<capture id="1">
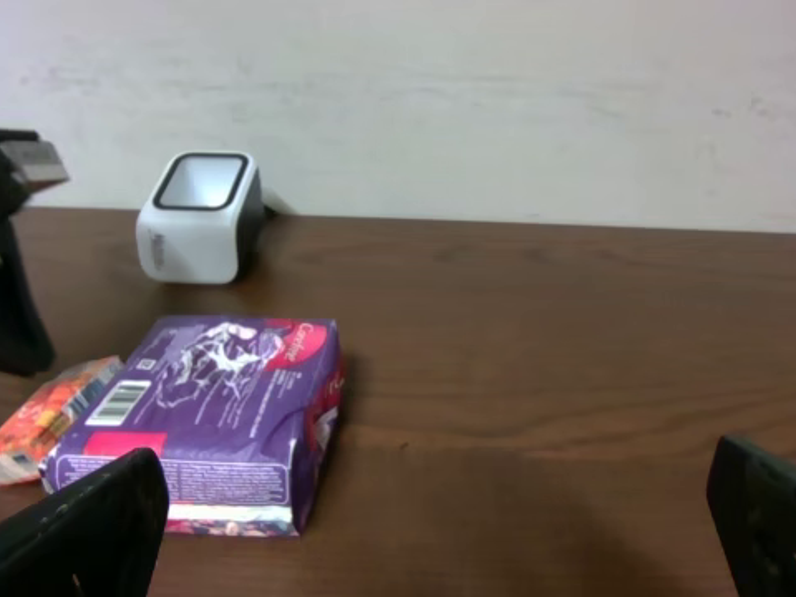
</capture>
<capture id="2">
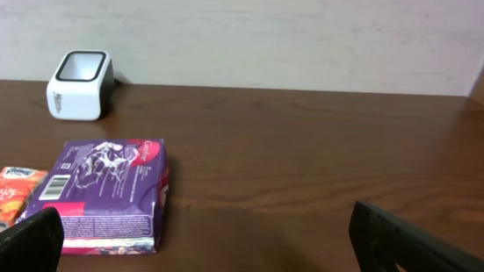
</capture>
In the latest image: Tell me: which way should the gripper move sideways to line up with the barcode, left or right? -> left
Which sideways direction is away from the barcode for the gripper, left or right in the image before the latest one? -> right
